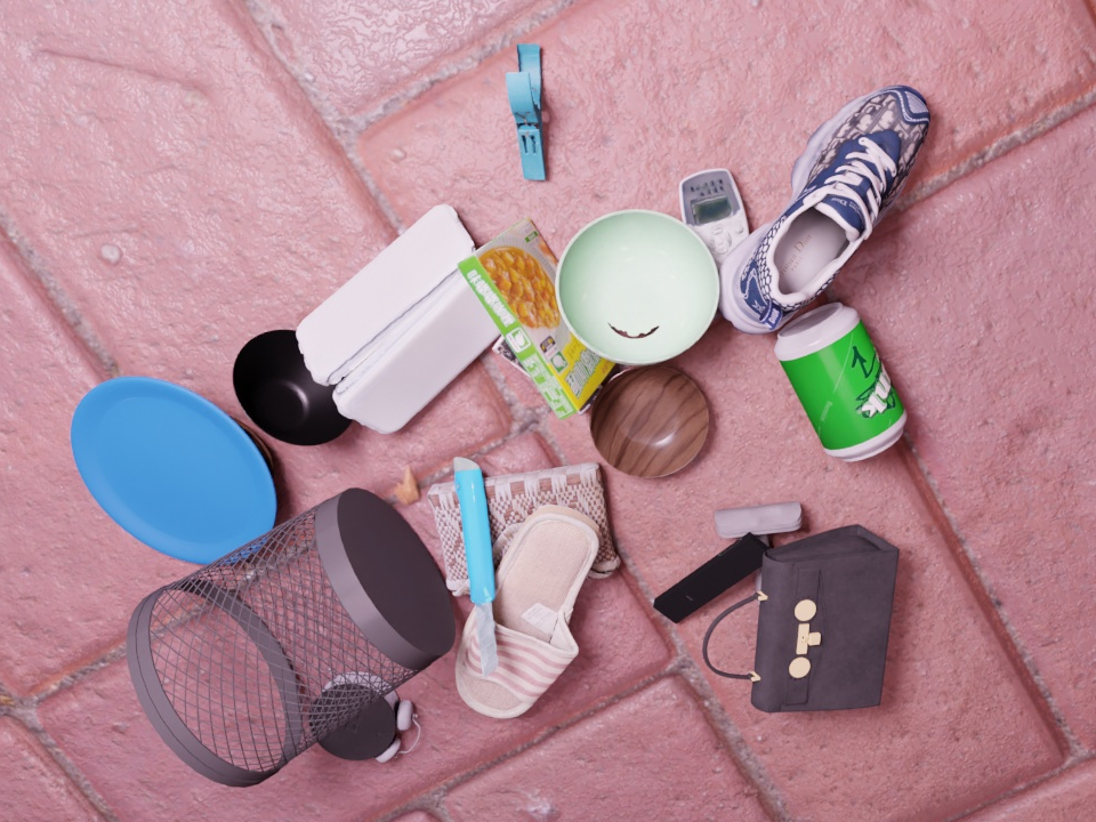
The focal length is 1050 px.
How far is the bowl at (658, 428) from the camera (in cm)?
105.6
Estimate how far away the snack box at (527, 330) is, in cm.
98.1
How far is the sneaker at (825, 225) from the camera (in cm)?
93.8
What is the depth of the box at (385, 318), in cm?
102.9
